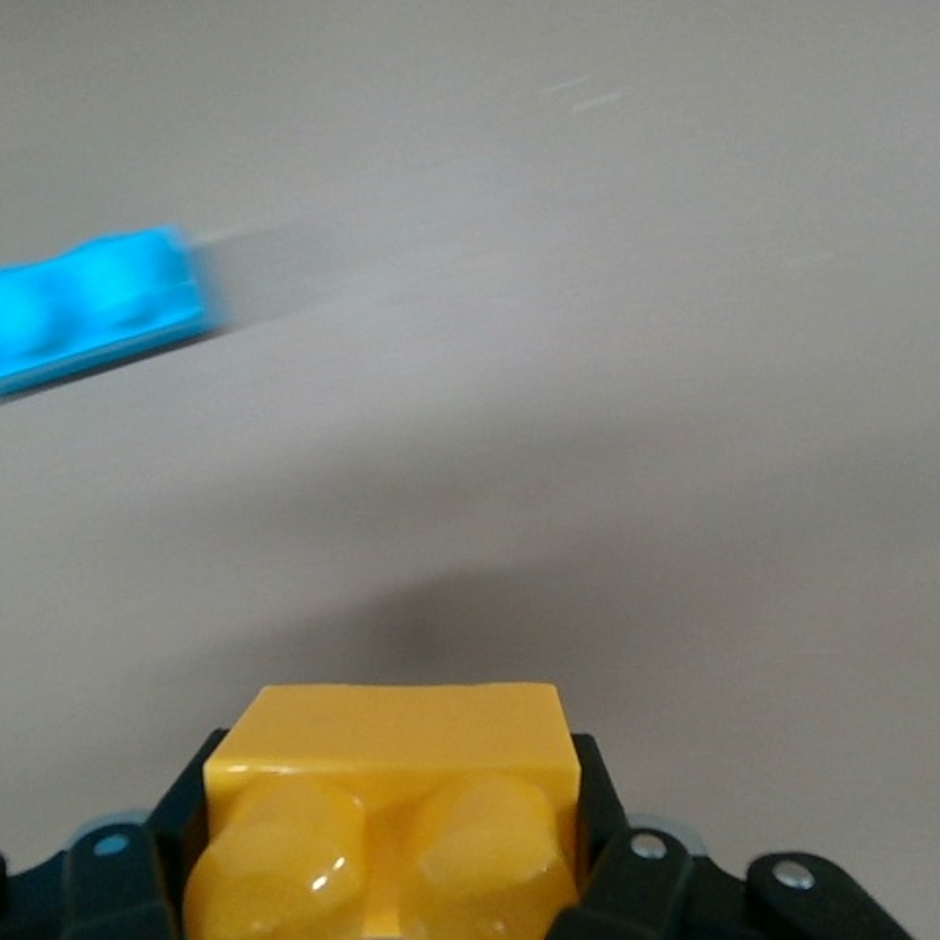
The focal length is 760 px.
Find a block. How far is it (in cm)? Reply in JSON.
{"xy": [380, 811], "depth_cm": 12.3}
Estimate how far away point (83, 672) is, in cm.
29.6
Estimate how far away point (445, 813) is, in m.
0.116
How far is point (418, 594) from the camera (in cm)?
29.9
